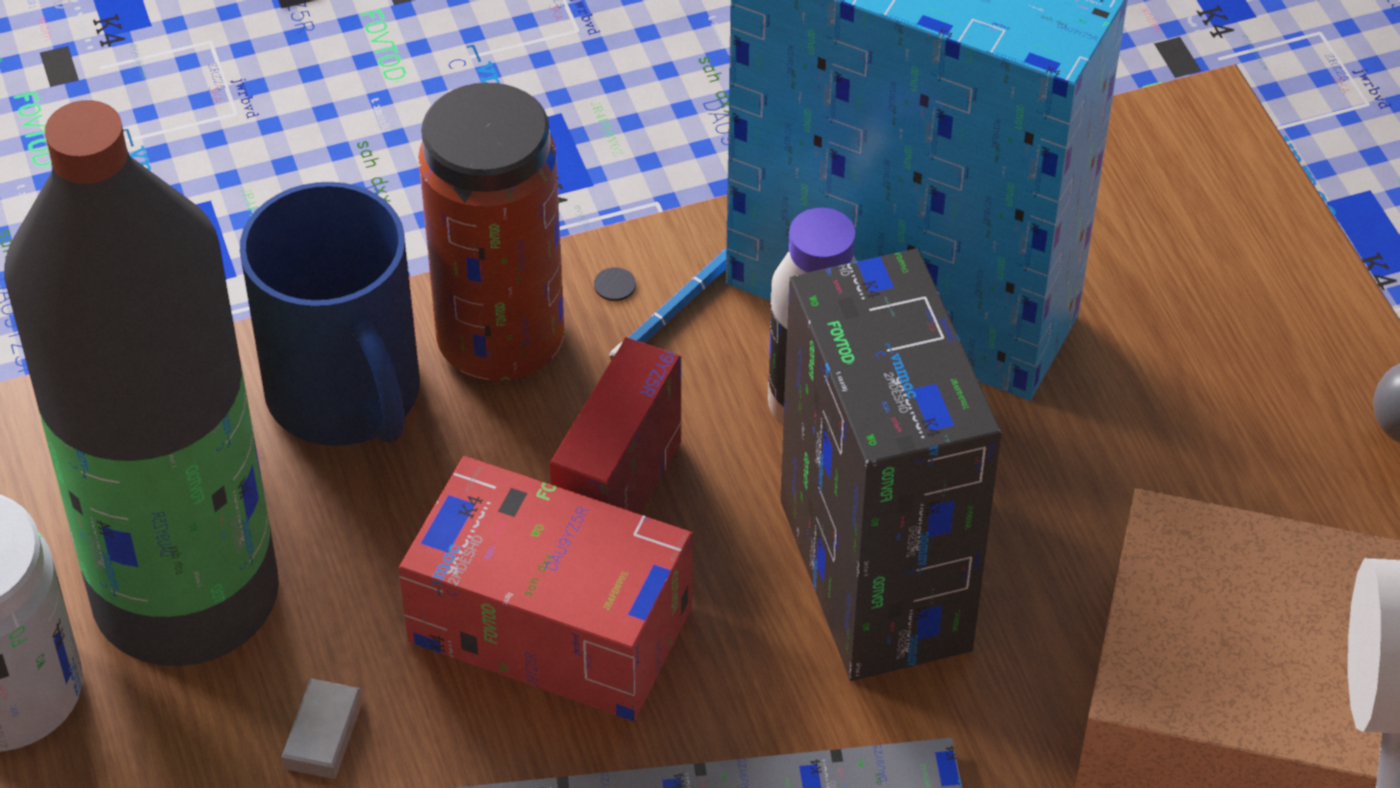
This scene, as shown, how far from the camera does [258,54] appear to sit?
9.518 ft

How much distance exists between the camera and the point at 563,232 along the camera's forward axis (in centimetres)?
276.3

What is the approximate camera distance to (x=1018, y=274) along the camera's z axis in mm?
1447

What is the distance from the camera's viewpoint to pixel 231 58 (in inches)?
114.08

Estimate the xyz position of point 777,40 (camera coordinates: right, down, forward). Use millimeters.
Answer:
(35, -162, 1408)

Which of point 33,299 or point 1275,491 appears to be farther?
point 1275,491

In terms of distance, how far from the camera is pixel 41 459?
148.7cm

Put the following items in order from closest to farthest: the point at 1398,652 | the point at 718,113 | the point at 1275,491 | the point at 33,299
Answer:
the point at 1398,652, the point at 33,299, the point at 1275,491, the point at 718,113

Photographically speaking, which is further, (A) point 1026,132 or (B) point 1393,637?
(A) point 1026,132

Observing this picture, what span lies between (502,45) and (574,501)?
156.4 cm

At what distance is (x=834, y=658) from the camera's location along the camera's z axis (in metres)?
1.42

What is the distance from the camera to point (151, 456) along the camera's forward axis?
50.85 inches

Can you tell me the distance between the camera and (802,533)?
4.719 ft

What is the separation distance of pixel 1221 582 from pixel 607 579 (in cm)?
27.3

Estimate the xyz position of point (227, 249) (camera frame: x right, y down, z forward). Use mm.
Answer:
(-422, -129, 2749)

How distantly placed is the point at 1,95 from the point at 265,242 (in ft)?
4.88

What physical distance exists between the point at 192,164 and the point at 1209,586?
163.1 cm
